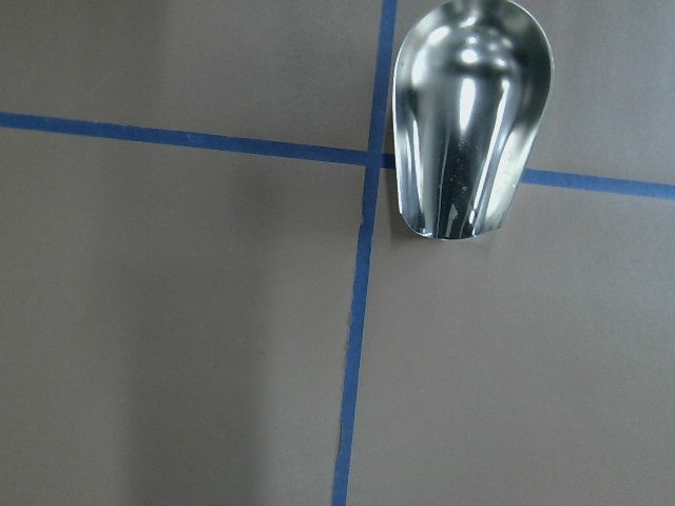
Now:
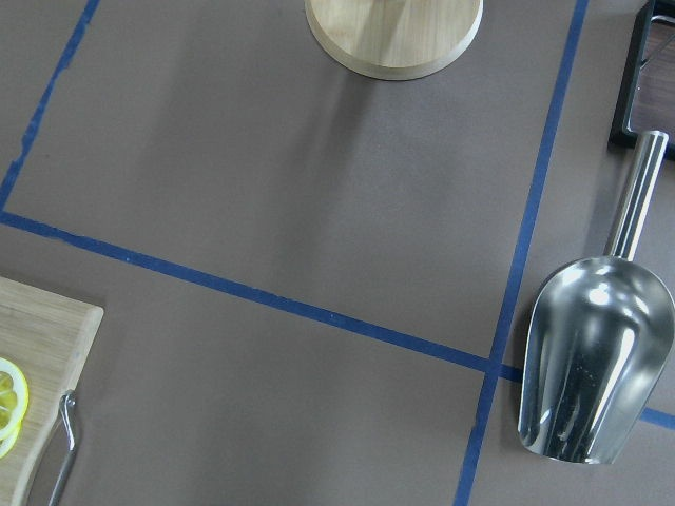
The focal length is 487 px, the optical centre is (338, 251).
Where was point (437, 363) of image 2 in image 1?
[313, 166]
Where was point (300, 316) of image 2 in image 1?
[153, 144]
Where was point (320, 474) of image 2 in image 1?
[210, 302]
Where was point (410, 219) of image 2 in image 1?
[257, 10]
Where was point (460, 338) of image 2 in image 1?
[334, 135]
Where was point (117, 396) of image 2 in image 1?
out of view
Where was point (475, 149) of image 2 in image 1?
out of view
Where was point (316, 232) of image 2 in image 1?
[152, 44]
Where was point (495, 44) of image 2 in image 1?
out of view
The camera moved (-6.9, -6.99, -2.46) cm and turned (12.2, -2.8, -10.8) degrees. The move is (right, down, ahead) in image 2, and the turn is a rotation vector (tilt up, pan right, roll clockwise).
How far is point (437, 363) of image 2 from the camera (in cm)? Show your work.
In image 1: (313, 166)
Lens distortion: small
Without the rotation = (313, 166) rotated by (-12.2, 2.8, 10.8) degrees = (343, 269)
Parallax in x = 343 - 437 = -94 px
Pixels from centre = 343 - 338 = 5 px
Depth = (focal length * move right - pixels from centre * move ahead) / parallax = (487 * (-6.9) - 5 * (-2.46)) / (-94) = (-3360.3 - (-12.3)) / (-94) = -3348 / (-94) = 35.6 cm
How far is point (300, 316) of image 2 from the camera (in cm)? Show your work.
In image 1: (153, 144)
Lens distortion: small
Without the rotation = (153, 144) rotated by (-12.2, 2.8, 10.8) degrees = (197, 221)
Parallax in x = 197 - 300 = -103 px
Pixels from centre = 197 - 338 = -141 px
Depth = (focal length * move right - pixels from centre * move ahead) / parallax = (487 * (-6.9) - (-141) * (-2.46)) / (-103) = (-3360.3 - 346.86) / (-103) = -3707.16 / (-103) = 36.0 cm
